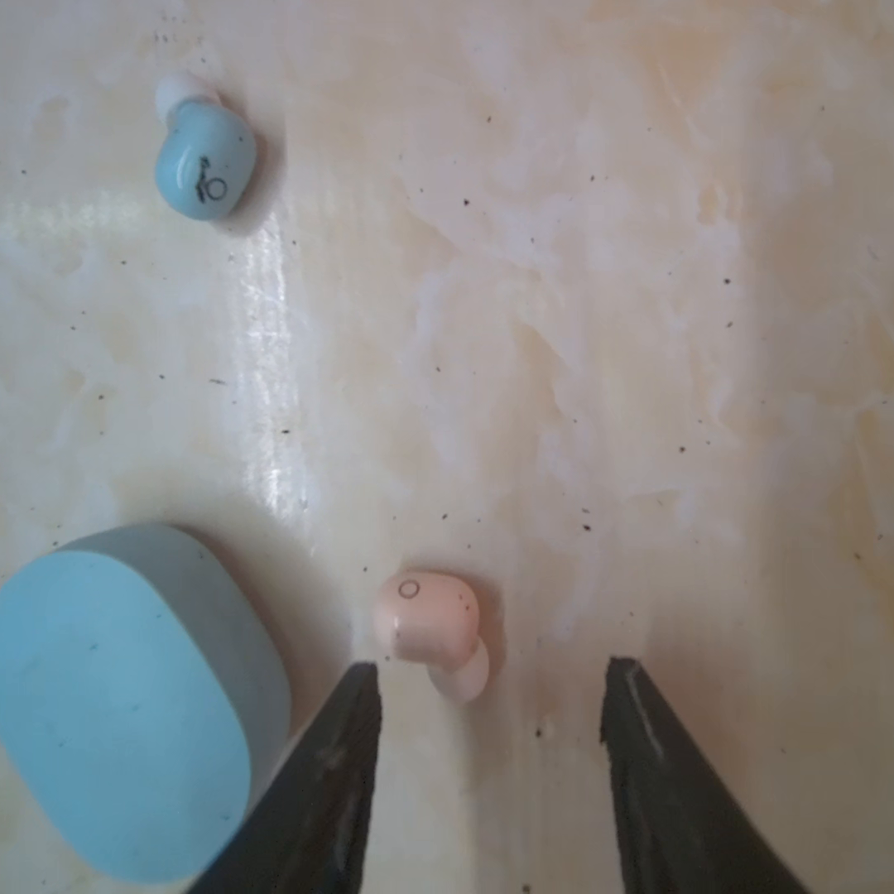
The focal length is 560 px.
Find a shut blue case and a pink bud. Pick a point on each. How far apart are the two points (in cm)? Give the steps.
Shut blue case: at (126, 699), depth ≈ 9.6 cm
Pink bud: at (428, 618), depth ≈ 11.2 cm
Difference across the image ≈ 5.1 cm
Depth difference = 11.2 − 9.6 = 1.6 cm
Distance = √(difference across the image² + depth difference²) = √(5.1² + 1.6²) = 5.3 cm
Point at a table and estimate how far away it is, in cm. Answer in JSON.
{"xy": [633, 245], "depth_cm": 11.6}
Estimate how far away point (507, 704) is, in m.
0.12
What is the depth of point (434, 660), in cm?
11.3
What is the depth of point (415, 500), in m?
0.12
